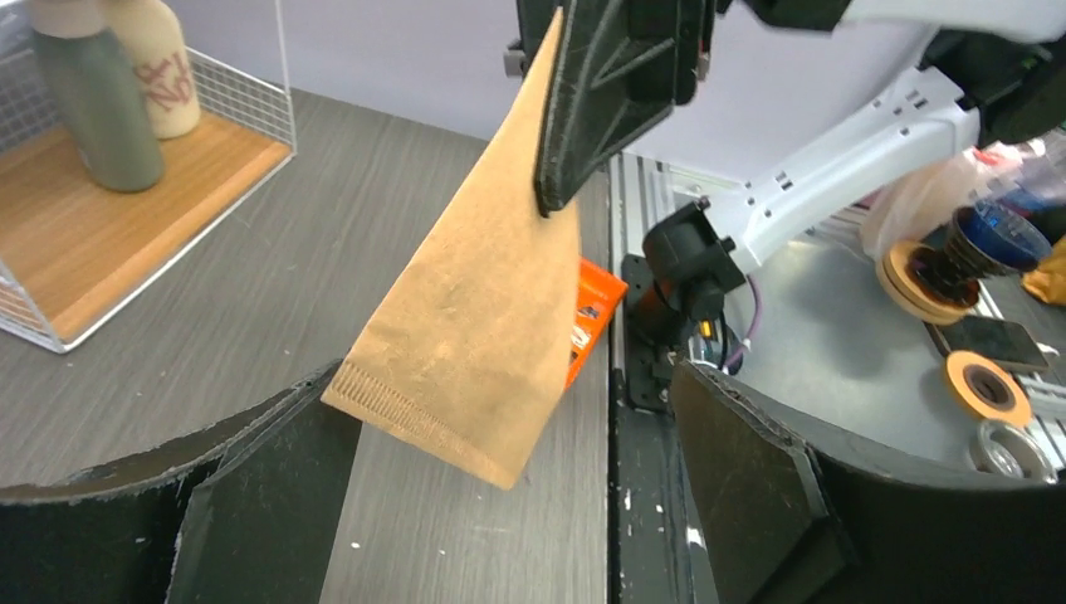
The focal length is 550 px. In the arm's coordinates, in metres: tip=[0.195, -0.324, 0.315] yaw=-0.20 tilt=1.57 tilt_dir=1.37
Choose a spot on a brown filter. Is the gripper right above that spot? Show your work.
Brown filter: at (449, 378)
Where the gripper would land: (509, 399)
Offset right in the picture ≈ -0.020 m
Offset up in the picture ≈ -0.008 m (as if seen from straight overhead; perspective puts the point's pixel above the landing spot)
Picture right, in the arm's axes = (cos(yaw), sin(yaw)) = (cos(-0.20), sin(-0.20)) = (0.980, -0.199)
Picture up, in the arm's axes = (-sin(yaw), cos(yaw)) = (0.199, 0.980)
Move = offset right * picture right + offset up * picture up = -0.020 * (0.980, -0.199) + (-0.008) * (0.199, 0.980) = (-0.021, -0.004) m
Goal = tip + move = (0.195, -0.324) + (-0.021, -0.004) = (0.174, -0.328) m
Length of the move = sqrt((-0.021)^2 + (-0.004)^2) = 0.021 m
Lined up (within 0.02 m)? 0.021 >= 0.02, so no
